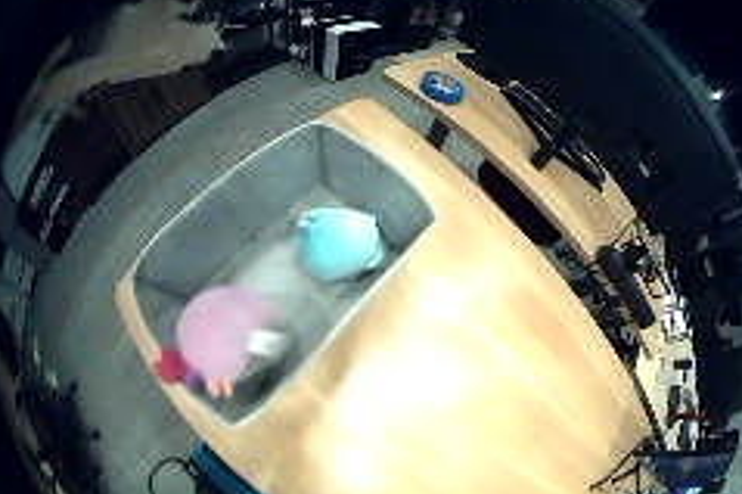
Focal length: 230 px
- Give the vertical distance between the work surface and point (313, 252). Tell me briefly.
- Its height is 7.8 centimetres.
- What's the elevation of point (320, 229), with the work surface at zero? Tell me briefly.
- It's 9.4 centimetres up.
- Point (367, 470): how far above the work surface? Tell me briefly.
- It's 0.0 centimetres up.
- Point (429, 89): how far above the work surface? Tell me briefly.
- Its height is 8.5 centimetres.
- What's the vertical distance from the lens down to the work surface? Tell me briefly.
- The camera is at 39.9 centimetres.
